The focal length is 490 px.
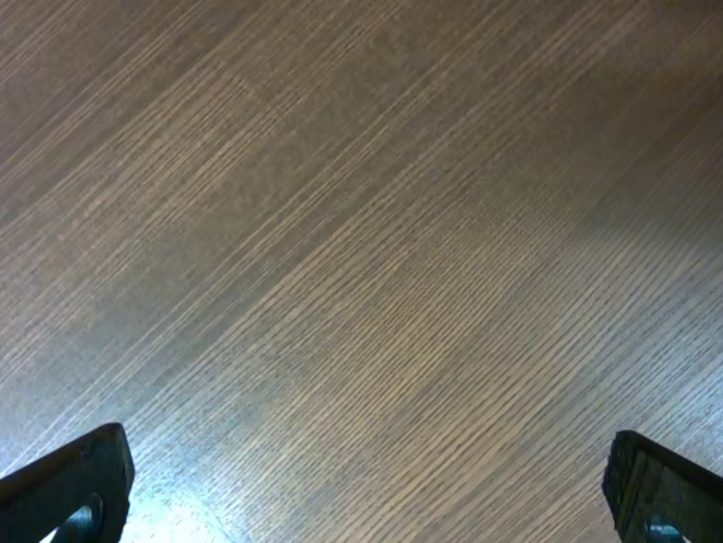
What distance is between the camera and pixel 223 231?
0.258m

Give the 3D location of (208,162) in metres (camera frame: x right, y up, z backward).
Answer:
(-0.081, 0.058, -0.261)

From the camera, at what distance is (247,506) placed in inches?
9.77

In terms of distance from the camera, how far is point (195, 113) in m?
0.263

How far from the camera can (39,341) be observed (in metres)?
0.263

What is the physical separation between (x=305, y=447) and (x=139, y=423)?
8.7 cm

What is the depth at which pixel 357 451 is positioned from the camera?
24.5 centimetres

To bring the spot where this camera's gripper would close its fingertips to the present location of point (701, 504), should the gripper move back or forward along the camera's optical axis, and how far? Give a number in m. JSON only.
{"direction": "back", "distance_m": 0.028}

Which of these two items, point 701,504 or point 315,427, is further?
point 315,427

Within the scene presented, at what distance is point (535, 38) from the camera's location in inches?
9.85

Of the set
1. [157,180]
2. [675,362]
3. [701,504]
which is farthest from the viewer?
[157,180]

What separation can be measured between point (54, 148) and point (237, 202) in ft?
0.350

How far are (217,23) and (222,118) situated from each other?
0.053m

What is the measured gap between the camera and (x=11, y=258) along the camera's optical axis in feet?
0.876

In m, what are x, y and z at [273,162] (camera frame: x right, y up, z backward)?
(-0.046, 0.057, -0.258)

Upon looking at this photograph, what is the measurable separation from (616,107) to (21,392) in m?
0.344

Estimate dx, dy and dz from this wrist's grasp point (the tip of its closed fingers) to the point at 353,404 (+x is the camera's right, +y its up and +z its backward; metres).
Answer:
(-0.007, -0.033, -0.151)

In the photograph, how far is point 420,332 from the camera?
24.6 centimetres

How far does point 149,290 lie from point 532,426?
20.7 cm

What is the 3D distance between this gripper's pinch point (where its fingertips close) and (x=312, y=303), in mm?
160

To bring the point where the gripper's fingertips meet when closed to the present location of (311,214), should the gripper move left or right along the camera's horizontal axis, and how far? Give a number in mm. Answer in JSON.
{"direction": "left", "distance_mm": 29}

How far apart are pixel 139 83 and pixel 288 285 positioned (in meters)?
0.138

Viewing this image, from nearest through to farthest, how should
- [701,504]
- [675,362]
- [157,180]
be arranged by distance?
[701,504], [675,362], [157,180]

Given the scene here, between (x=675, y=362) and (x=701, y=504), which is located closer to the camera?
(x=701, y=504)

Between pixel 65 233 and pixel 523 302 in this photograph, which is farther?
pixel 65 233

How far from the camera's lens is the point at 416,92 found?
254mm

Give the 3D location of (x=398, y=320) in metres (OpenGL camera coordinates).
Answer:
(0.019, -0.025, -0.247)
